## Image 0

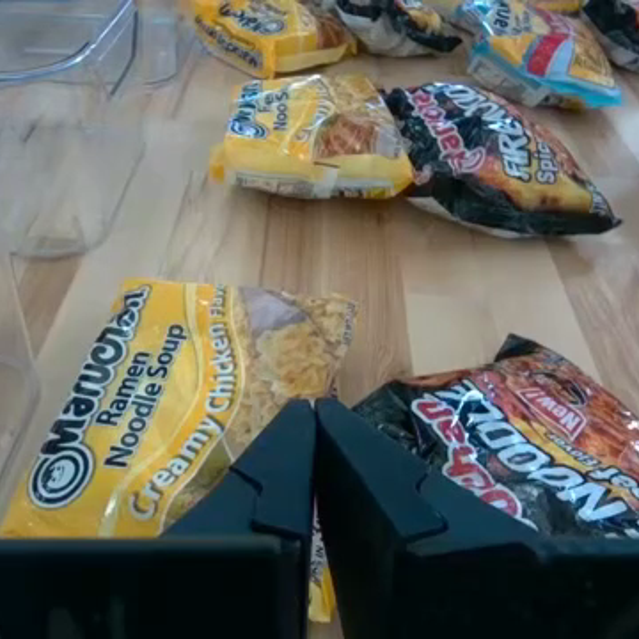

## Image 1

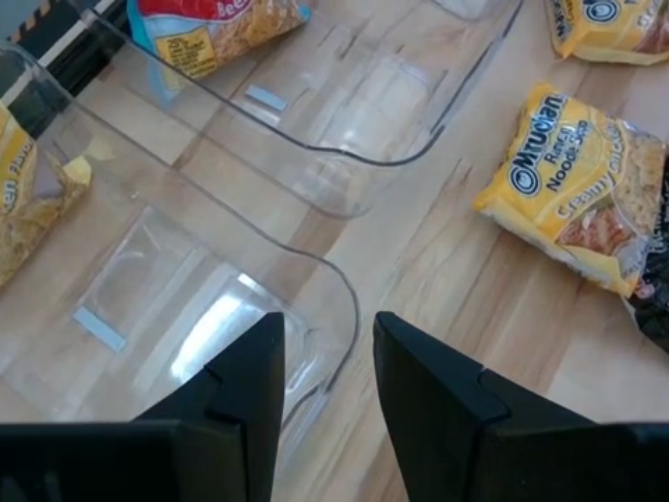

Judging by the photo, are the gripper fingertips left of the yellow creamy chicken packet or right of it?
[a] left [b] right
[a] left
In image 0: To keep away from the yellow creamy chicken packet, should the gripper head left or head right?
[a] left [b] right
[b] right
